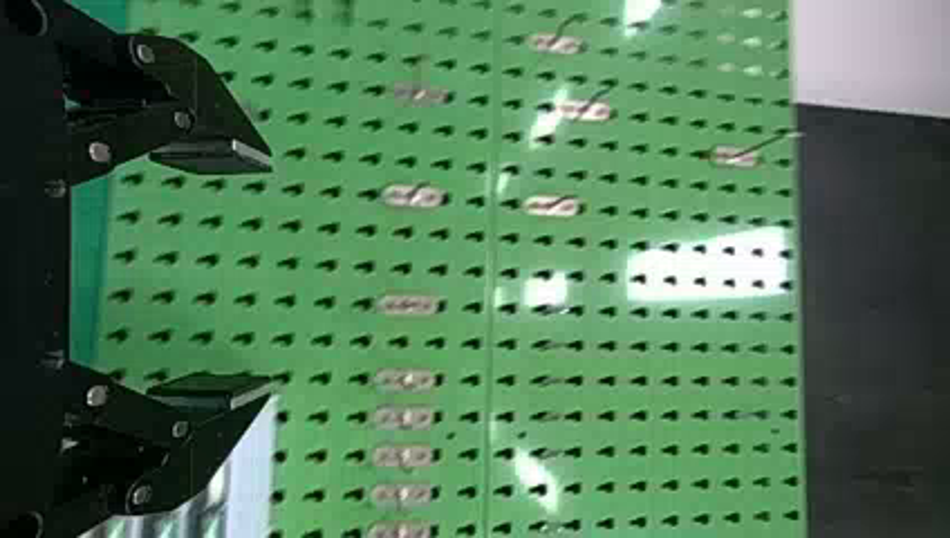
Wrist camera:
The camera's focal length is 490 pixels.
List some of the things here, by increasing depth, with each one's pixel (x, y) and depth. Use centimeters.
- green pegboard: [514, 267], 68.7 cm
- metal pegboard hook: [417, 63], 69.2 cm
- metal pegboard hook: [556, 41], 72.9 cm
- metal pegboard hook: [736, 158], 75.7 cm

